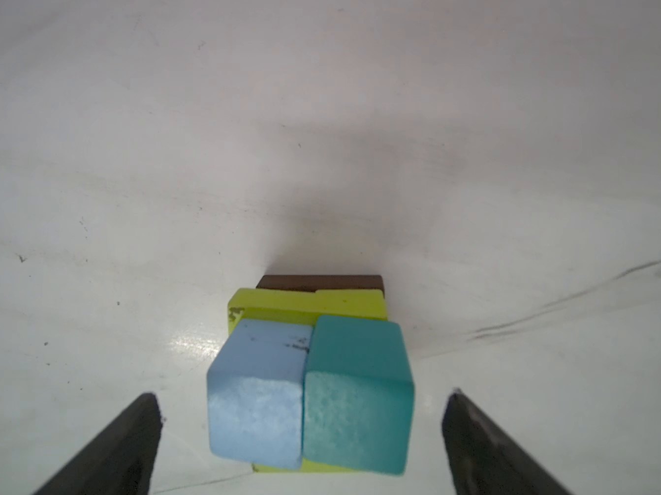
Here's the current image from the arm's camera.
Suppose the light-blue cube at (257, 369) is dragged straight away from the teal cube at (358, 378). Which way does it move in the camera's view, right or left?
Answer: Left
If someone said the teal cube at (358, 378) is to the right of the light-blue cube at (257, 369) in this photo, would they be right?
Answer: Yes
